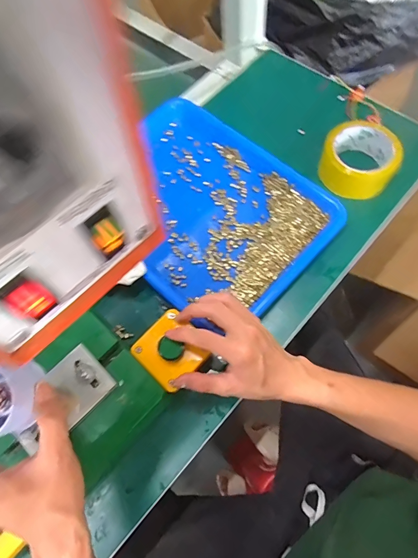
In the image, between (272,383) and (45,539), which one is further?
(272,383)

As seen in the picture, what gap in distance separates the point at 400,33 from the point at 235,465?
112.1 centimetres

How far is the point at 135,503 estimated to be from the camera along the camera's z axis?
385 millimetres

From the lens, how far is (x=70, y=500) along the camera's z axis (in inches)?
10.20

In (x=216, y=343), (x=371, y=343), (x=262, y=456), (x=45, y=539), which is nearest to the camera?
(x=45, y=539)

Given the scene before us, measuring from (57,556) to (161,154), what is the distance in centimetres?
49.1

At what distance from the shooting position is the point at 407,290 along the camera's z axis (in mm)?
1097

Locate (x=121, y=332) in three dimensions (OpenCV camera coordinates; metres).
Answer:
(-0.112, 0.068, 0.442)

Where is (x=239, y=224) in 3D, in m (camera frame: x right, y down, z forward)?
(0.043, -0.076, 0.488)

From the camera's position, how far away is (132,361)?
1.228 ft

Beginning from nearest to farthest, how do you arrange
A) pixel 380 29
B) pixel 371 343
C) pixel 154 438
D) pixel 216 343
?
pixel 216 343, pixel 154 438, pixel 380 29, pixel 371 343

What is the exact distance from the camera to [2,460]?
35.0cm

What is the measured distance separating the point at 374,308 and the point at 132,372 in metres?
0.874

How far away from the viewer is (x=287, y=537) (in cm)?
48.3

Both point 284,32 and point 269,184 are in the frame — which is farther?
point 284,32

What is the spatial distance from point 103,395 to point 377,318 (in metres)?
0.907

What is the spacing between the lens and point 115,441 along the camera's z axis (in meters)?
0.380

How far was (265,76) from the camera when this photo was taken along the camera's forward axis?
0.577 m

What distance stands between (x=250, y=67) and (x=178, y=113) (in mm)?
148

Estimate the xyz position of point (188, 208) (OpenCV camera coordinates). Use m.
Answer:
(-0.030, -0.101, 0.503)

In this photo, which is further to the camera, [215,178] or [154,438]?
[215,178]

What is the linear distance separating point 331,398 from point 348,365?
0.264 m

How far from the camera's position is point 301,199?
0.492 meters
